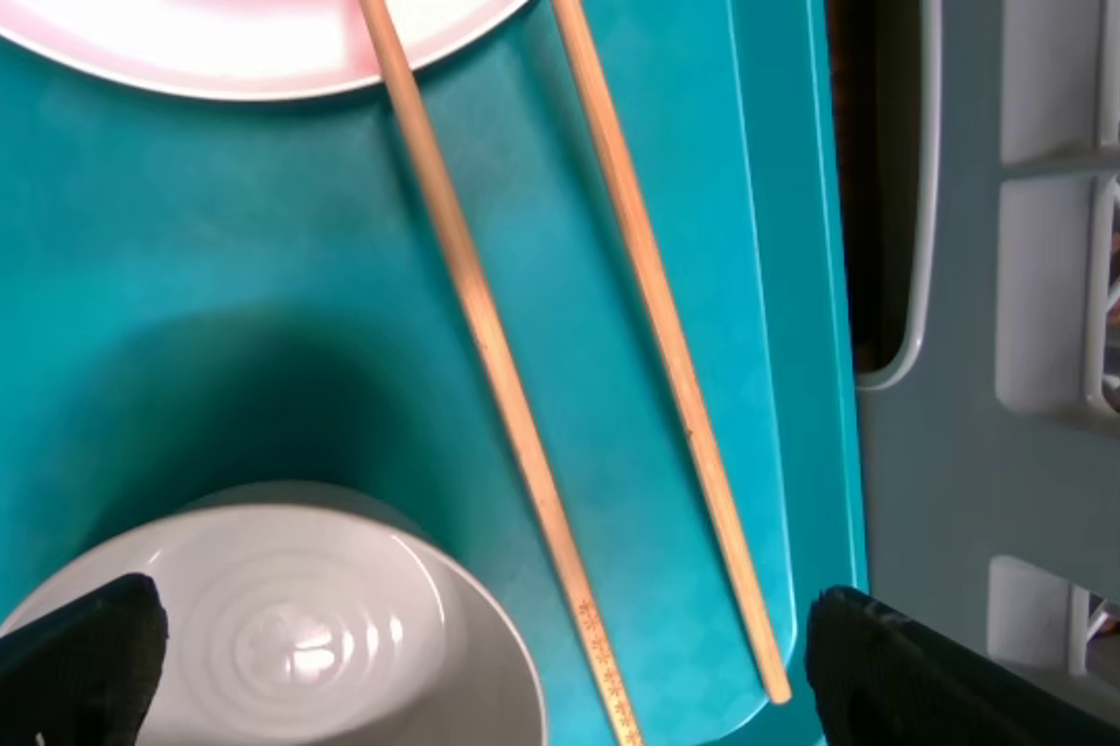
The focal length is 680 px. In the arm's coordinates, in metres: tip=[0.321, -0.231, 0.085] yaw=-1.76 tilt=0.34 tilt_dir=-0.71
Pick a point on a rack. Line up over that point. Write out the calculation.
Rack: pixel (1048, 247)
Where the gripper would land: (429, 447)
Offset right in the picture: about 0.121 m
Offset up in the picture: about 0.054 m
Picture right, in the arm's axes = (cos(yaw), sin(yaw)) = (cos(-1.76), sin(-1.76)) = (-0.188, -0.982)
Picture up, in the arm's axes = (-sin(yaw), cos(yaw)) = (0.982, -0.188)
Move = offset right * picture right + offset up * picture up = 0.121 * (-0.188, -0.982) + 0.054 * (0.982, -0.188) = (0.030, -0.129) m
Target = tip + move = (0.321, -0.231) + (0.030, -0.129) = (0.351, -0.360) m
Distance to move = sqrt(0.030^2 + (-0.129)^2) = 0.132 m
Lined up before the move (within 0.02 m)? 0.132 >= 0.02, so no
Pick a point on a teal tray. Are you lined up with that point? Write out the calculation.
Teal tray: pixel (73, 247)
Where the gripper would land: (429, 447)
Offset right in the picture: about -0.084 m
Offset up in the picture: about 0.051 m
Picture right, in the arm's axes = (cos(yaw), sin(yaw)) = (cos(-1.76), sin(-1.76)) = (-0.188, -0.982)
Picture up, in the arm's axes = (-sin(yaw), cos(yaw)) = (0.982, -0.188)
Move = offset right * picture right + offset up * picture up = -0.084 * (-0.188, -0.982) + 0.051 * (0.982, -0.188) = (0.066, 0.073) m
Target = tip + move = (0.321, -0.231) + (0.066, 0.073) = (0.387, -0.158) m
Distance to move = sqrt(0.066^2 + 0.073^2) = 0.098 m
Lined up (within 0.02 m)? 0.098 >= 0.02, so no
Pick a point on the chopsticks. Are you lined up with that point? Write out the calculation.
Chopsticks: pixel (509, 394)
Where the gripper would land: (429, 447)
Offset right in the picture: about 0.017 m
Offset up in the picture: about 0.018 m
Picture right, in the arm's axes = (cos(yaw), sin(yaw)) = (cos(-1.76), sin(-1.76)) = (-0.188, -0.982)
Picture up, in the arm's axes = (-sin(yaw), cos(yaw)) = (0.982, -0.188)
Move = offset right * picture right + offset up * picture up = 0.017 * (-0.188, -0.982) + 0.018 * (0.982, -0.188) = (0.014, -0.020) m
Target = tip + move = (0.321, -0.231) + (0.014, -0.020) = (0.335, -0.251) m
Distance to move = sqrt(0.014^2 + (-0.020)^2) = 0.024 m
Lined up (within 0.02 m)? 0.024 >= 0.02, so no
